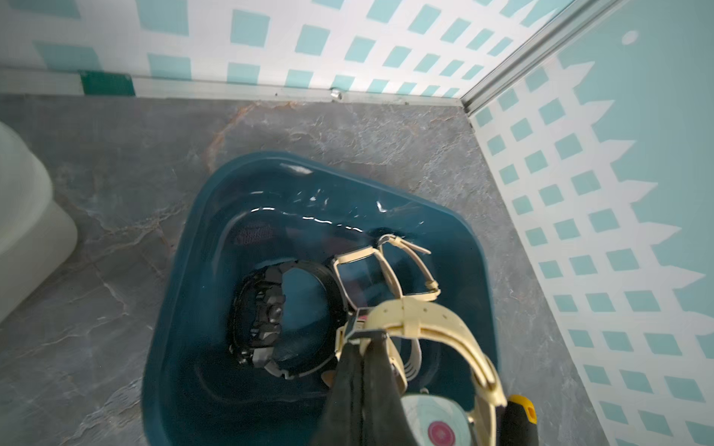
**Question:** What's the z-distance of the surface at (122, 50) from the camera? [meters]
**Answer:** Around 0.185 meters

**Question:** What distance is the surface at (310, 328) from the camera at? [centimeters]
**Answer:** Around 20.7 centimeters

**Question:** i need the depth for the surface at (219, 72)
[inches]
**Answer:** Around 9.0 inches

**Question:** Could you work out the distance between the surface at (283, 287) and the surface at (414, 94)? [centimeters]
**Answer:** Around 33.7 centimeters

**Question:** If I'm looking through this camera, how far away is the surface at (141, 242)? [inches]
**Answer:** Around 6.7 inches

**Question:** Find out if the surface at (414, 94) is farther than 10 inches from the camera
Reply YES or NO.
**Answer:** YES

